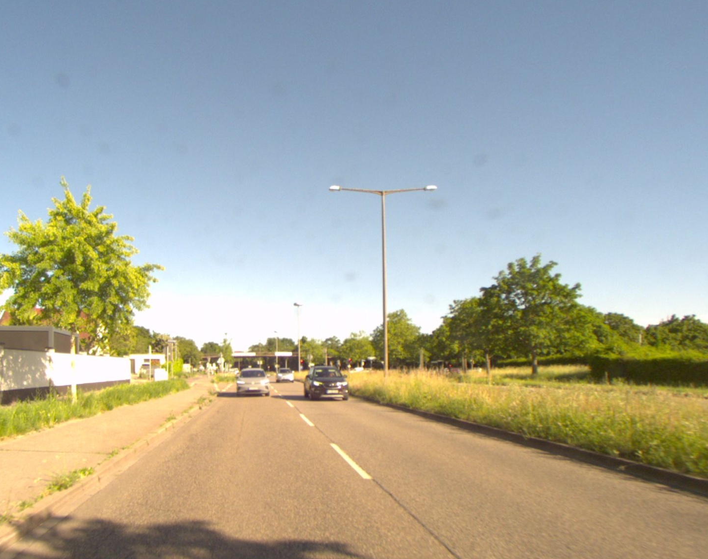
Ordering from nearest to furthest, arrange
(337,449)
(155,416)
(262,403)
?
(337,449) < (155,416) < (262,403)

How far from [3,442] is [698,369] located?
38742mm

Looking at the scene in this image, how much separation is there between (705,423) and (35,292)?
15649 millimetres

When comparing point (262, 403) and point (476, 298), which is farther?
point (476, 298)

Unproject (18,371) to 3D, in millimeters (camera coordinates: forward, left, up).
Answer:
(13916, 12174, -3086)

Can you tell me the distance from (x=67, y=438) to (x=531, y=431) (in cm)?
995

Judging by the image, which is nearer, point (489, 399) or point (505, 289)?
point (489, 399)

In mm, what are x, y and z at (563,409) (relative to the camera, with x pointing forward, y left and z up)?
(9862, -4097, -2665)

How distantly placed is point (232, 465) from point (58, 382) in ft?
48.1

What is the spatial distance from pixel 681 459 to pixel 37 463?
970 centimetres

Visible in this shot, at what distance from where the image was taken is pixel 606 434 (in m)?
8.66

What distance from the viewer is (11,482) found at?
4.88 m

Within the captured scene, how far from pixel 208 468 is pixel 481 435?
680 cm

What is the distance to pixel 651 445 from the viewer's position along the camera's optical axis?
7548 millimetres

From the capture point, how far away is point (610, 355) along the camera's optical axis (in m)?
40.7

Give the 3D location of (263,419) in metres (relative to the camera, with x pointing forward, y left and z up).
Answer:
(13.92, 2.97, -4.50)

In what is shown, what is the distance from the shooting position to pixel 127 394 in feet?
50.9

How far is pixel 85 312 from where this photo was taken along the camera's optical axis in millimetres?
11769

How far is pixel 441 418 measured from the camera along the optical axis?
1364 cm

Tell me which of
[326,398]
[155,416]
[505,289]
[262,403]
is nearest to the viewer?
[155,416]

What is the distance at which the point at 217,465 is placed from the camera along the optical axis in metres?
7.09

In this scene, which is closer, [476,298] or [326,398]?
[326,398]

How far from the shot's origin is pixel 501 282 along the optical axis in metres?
48.8
